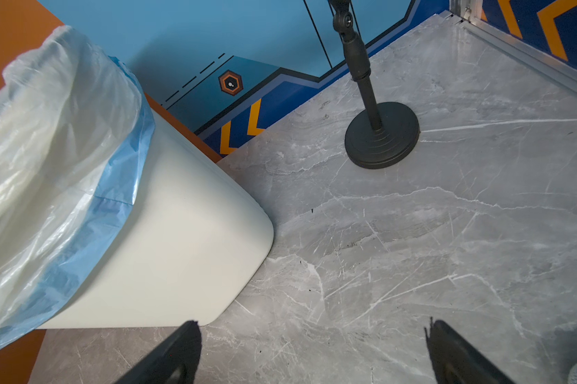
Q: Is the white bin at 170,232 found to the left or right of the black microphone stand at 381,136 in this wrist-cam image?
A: Left.
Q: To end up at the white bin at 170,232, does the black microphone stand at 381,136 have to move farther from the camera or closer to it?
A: Closer.
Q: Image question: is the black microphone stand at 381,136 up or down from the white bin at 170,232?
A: Up.
